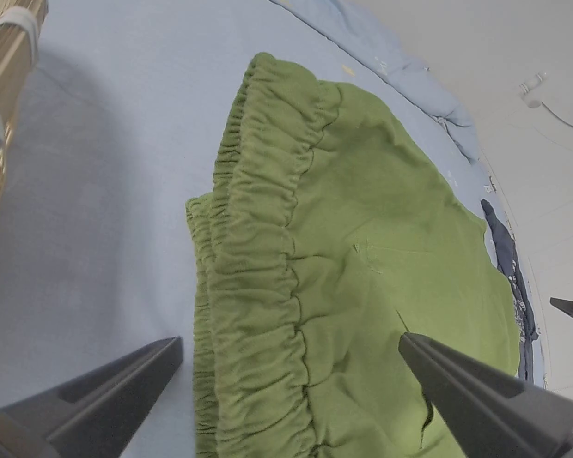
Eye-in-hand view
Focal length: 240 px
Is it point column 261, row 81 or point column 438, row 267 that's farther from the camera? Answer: point column 438, row 267
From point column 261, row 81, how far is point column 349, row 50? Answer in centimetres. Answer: ~47.2 centimetres
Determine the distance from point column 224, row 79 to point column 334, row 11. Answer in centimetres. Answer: ~42.8 centimetres
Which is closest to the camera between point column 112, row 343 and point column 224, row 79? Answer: point column 112, row 343
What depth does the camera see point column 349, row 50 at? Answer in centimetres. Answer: ~39.8 centimetres
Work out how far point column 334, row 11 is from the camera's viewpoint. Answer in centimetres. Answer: ~38.2 centimetres
